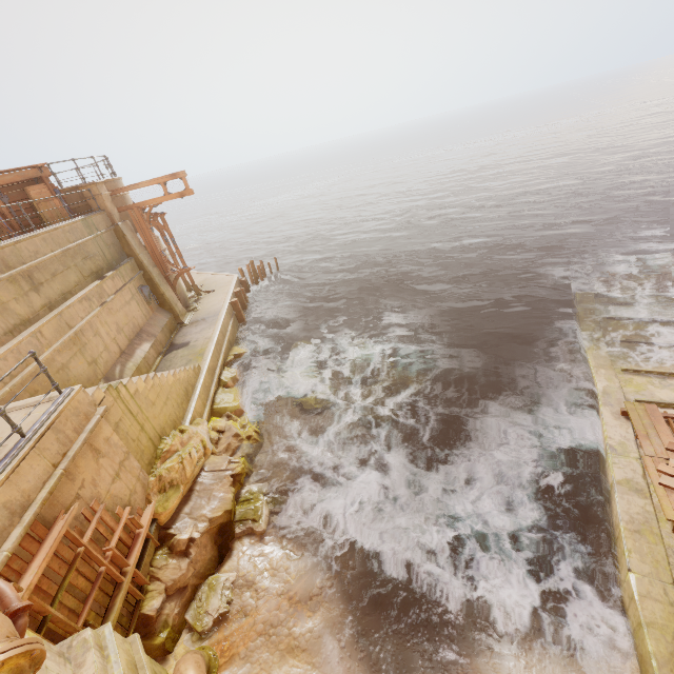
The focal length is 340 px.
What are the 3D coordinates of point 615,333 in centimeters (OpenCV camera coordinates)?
(983, -13, 1189)

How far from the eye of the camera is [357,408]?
39.2 ft

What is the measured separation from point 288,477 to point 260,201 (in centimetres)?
7903

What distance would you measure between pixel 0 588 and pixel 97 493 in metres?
3.27

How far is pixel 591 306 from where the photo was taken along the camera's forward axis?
13703 millimetres

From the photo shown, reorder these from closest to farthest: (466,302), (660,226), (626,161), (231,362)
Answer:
(231,362) < (466,302) < (660,226) < (626,161)

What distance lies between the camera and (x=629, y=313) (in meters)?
12.9

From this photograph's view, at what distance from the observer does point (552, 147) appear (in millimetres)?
53438

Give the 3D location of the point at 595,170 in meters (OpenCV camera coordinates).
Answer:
(27.33, -17.65, 35.62)

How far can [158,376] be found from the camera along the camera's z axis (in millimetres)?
9820

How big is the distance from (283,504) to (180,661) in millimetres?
3790

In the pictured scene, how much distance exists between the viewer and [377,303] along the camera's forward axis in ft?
65.7

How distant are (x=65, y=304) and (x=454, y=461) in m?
12.8

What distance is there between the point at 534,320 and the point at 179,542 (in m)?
15.5

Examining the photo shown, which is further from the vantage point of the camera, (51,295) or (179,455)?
(51,295)

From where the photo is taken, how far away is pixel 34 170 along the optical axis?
41.6ft

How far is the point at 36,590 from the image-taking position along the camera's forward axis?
190 inches

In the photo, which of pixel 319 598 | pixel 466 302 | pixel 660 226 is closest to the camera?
pixel 319 598

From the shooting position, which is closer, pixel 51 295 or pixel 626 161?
pixel 51 295

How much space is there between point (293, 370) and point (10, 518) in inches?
413

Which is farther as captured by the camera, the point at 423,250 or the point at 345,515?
the point at 423,250

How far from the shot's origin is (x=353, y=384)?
42.9 feet

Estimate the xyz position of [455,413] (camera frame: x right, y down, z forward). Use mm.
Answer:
(3972, 2559, 11297)
